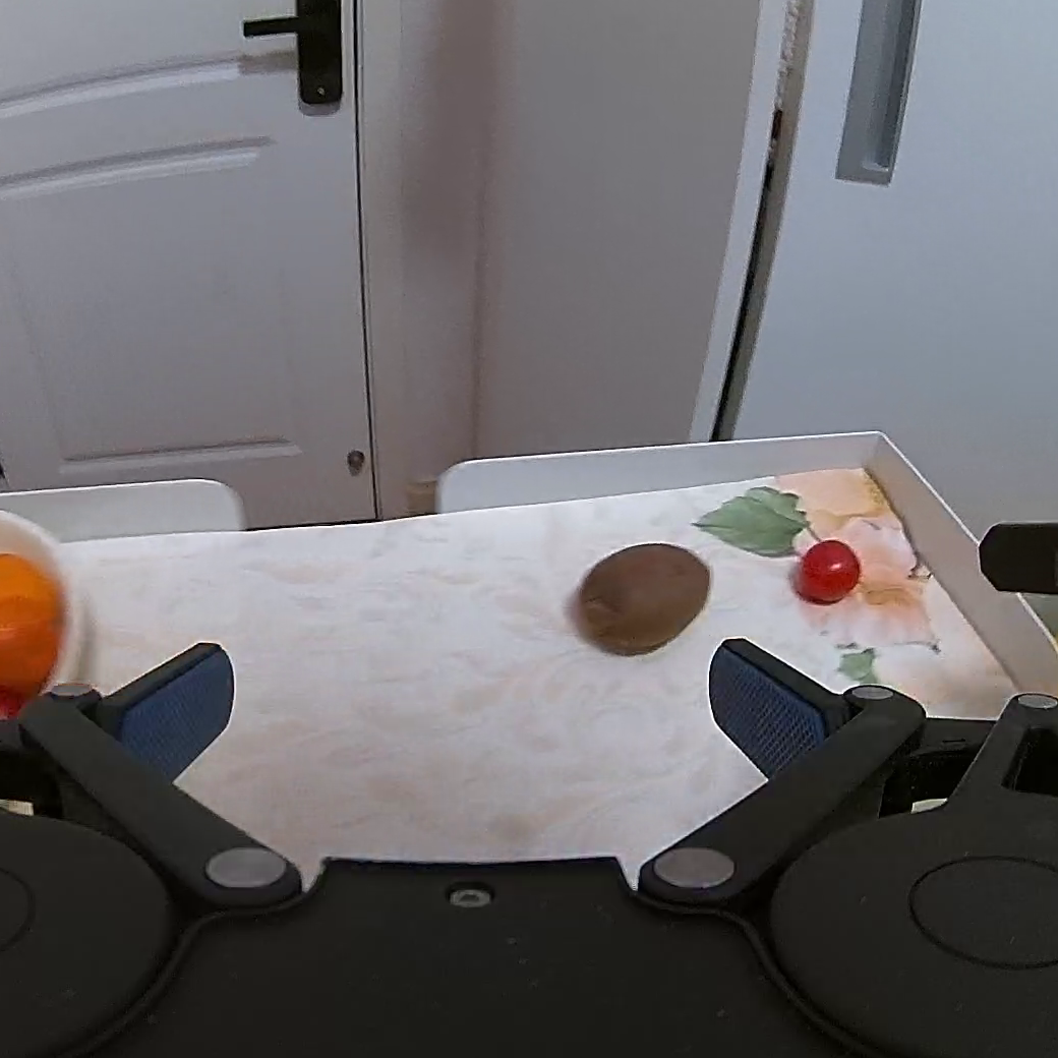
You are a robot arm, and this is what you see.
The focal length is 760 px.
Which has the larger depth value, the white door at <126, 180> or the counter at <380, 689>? the white door
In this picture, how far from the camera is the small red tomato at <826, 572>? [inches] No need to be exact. 14 in
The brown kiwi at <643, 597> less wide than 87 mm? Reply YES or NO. YES
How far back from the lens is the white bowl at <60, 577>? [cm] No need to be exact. 32 cm
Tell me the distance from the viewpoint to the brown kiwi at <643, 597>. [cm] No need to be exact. 33 cm
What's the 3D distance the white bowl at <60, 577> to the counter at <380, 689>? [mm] 160 mm
